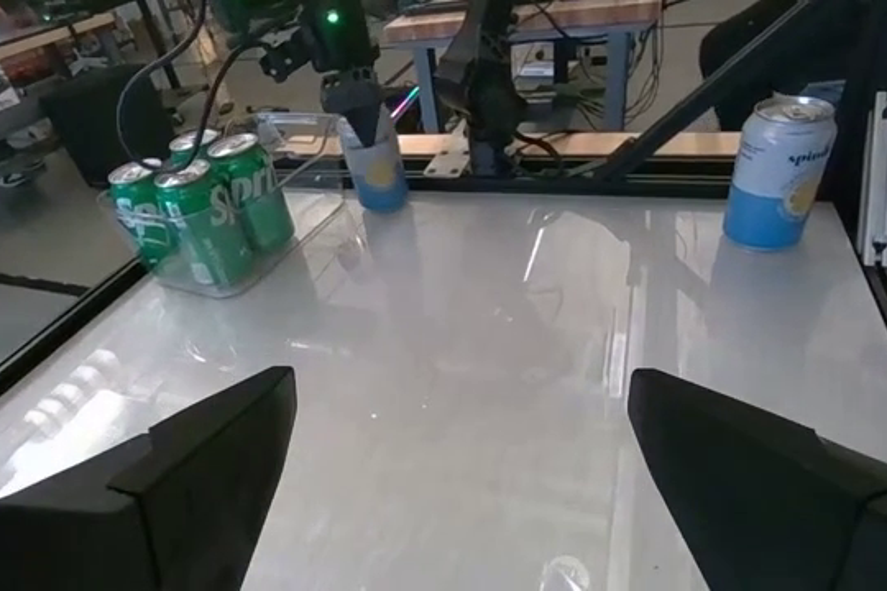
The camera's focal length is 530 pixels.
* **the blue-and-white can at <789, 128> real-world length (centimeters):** 13.0
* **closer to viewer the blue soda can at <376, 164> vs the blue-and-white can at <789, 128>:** blue-and-white can
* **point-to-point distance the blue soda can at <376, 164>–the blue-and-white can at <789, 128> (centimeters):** 39.8
